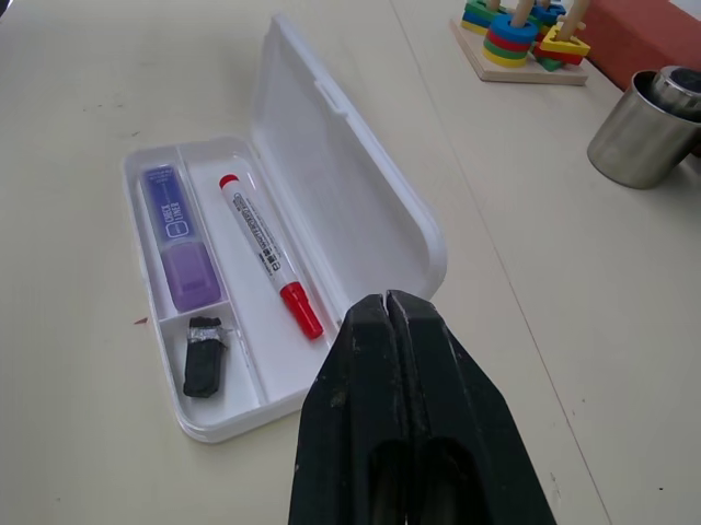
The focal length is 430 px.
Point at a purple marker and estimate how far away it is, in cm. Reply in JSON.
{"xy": [191, 276], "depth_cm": 24.8}
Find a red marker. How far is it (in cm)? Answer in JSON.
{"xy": [274, 259], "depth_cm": 26.6}
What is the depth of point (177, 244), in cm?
26.1
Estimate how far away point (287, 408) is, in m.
0.22
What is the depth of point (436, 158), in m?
0.37
